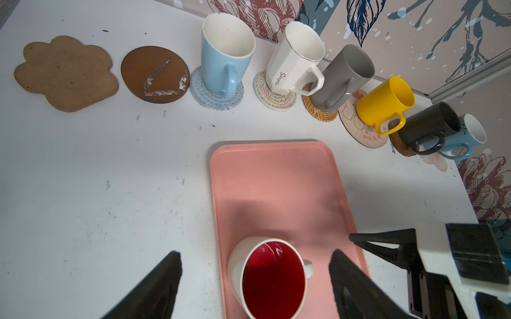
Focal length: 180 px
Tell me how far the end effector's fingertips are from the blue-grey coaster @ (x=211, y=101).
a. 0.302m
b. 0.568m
a
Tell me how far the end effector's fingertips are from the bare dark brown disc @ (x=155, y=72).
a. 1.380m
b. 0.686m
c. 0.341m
c
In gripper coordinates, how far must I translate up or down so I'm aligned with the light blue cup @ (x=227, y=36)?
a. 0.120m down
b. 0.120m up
b
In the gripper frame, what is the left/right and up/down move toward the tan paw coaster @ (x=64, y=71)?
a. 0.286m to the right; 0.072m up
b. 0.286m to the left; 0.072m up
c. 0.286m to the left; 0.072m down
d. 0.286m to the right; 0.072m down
b
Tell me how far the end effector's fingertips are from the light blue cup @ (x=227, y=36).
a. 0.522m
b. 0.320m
b
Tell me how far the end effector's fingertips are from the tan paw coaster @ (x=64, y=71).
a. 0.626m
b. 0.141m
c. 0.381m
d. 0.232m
c
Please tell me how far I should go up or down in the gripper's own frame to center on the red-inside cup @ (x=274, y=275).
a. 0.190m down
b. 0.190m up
a
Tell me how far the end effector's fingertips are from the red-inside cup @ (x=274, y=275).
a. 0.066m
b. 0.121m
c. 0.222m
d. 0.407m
c
